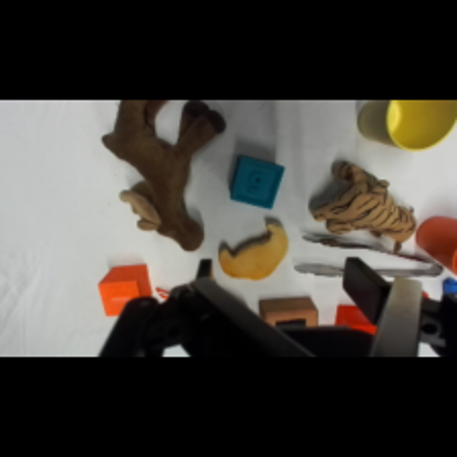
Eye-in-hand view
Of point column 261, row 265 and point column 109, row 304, point column 109, row 304 is higher.
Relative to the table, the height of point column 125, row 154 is 1.7 inches.
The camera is 14.4 inches above the table.
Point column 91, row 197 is 0.0 inches above the table.
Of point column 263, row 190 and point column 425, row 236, point column 263, row 190 is higher.
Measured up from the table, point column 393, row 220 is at 2.4 inches.
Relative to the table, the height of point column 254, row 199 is 1.9 inches.
